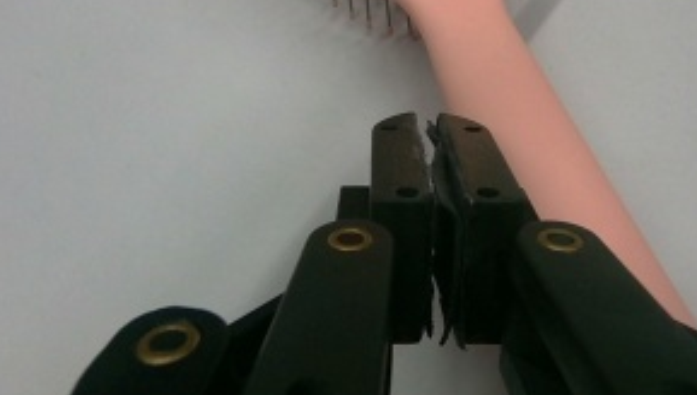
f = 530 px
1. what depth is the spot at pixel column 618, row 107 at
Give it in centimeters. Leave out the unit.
12.5
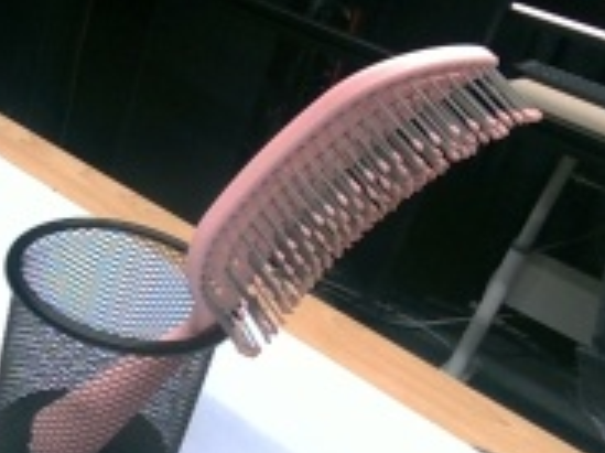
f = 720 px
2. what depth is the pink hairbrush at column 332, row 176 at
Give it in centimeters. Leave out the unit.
21.6
